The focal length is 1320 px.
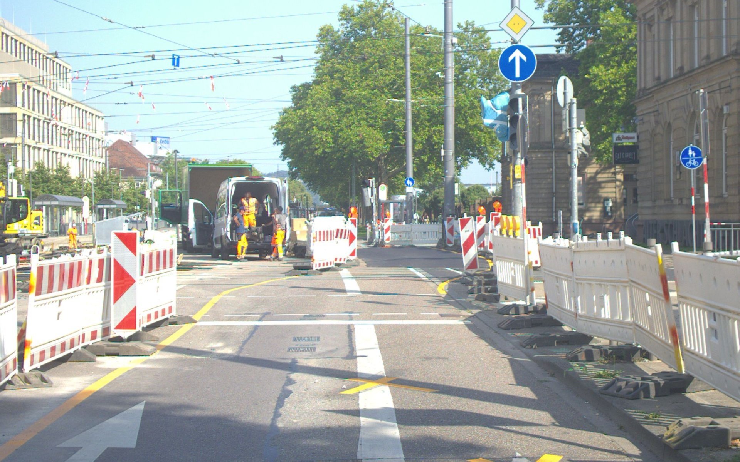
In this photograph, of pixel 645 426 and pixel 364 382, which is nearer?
pixel 645 426

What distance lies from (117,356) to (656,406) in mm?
6289

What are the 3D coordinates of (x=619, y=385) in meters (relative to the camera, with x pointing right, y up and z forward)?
(1.88, -1.18, 9.86)

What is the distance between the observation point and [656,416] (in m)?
8.83

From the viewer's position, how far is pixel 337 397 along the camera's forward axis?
1049 centimetres

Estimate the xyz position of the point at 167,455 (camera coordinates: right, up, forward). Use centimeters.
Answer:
(-121, -138, 801)

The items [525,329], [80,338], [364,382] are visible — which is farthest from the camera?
[525,329]

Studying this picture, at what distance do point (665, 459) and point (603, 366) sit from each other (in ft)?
11.7

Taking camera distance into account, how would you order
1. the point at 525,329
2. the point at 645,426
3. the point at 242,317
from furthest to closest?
the point at 242,317
the point at 525,329
the point at 645,426

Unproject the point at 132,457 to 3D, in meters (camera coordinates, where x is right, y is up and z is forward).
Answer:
(-1.42, -1.38, 7.95)

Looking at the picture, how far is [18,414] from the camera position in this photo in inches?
376

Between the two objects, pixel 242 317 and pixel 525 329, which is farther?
pixel 242 317

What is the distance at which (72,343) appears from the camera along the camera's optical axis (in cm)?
1250

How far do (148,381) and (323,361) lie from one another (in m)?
2.19

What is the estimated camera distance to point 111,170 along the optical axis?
13702mm

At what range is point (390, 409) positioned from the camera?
9.76 meters

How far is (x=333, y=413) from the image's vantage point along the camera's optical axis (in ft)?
31.6

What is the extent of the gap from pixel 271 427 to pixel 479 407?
1767 mm

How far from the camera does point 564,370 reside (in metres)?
11.9

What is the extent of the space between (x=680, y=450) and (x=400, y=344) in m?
7.00

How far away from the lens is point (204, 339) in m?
15.1

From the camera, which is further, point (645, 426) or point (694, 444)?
point (645, 426)

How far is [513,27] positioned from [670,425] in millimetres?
12906
